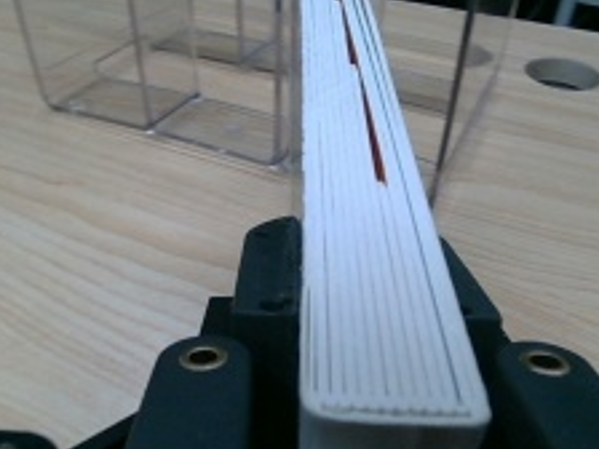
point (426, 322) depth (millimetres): 67
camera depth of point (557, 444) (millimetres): 58
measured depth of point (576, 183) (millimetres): 295
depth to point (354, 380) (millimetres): 61
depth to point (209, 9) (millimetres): 489
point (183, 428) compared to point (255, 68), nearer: point (183, 428)
